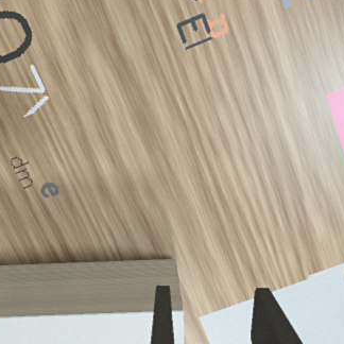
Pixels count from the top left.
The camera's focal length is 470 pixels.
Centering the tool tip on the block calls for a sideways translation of 54 mm to the left.
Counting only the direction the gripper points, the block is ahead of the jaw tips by 88 mm.
